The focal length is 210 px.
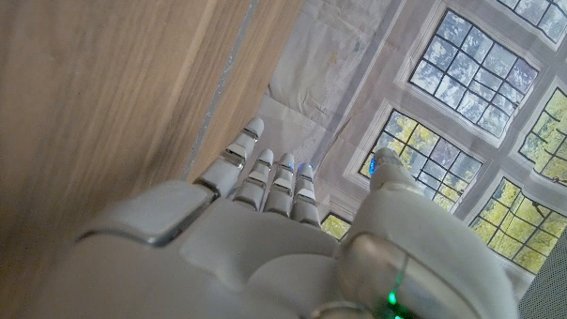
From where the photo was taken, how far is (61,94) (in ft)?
0.335

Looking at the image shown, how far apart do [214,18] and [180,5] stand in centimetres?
4.9

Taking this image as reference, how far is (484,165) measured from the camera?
50.6 cm

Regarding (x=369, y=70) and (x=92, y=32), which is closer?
(x=92, y=32)

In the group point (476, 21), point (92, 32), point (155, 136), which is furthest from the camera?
point (476, 21)

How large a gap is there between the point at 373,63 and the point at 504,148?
38.6cm

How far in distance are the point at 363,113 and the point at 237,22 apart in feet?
1.178

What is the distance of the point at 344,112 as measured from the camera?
1.645 ft

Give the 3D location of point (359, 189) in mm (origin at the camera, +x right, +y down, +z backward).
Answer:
(192, 72, -518)

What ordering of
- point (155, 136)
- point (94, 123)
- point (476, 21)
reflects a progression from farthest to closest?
point (476, 21) > point (155, 136) > point (94, 123)

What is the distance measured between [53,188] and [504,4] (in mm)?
785

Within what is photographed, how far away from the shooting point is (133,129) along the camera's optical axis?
155 mm

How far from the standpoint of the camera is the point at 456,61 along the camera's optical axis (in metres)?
0.475

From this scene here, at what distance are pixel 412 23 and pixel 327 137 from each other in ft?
0.994

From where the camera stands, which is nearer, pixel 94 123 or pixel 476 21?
pixel 94 123

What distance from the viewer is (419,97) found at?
486mm

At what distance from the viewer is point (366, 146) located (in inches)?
19.87

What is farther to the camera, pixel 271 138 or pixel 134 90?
pixel 271 138

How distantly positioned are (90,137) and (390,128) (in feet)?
1.725

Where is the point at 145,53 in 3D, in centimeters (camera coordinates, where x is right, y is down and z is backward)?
(-8.7, -6.2, -13.7)

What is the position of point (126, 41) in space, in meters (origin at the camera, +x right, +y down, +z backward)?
(-0.088, -0.061, -0.122)

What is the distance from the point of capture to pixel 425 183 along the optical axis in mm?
510

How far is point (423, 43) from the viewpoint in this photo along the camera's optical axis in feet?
1.556
